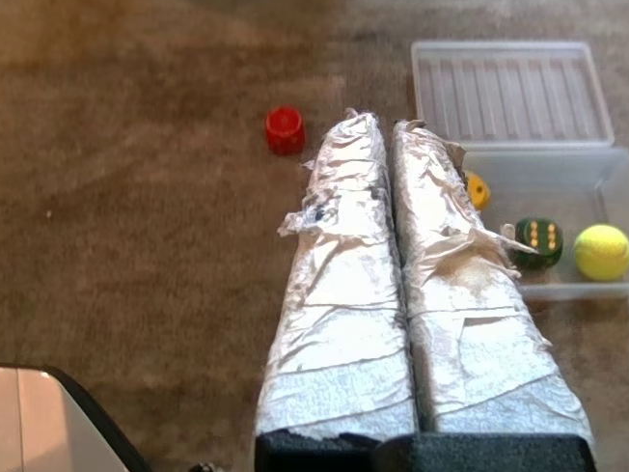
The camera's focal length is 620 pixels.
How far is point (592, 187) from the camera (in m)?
0.837
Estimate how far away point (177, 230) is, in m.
0.810
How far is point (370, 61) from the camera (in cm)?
94.1
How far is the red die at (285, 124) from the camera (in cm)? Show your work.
Real size ≈ 6.8 cm
Edge pixels: (285, 105), (285, 155)
Size in pixels = 155 - 105 = 50 px
Depth = focal length * real size / size in pixels = 620 * 6.8 / 50 = 84.3 cm
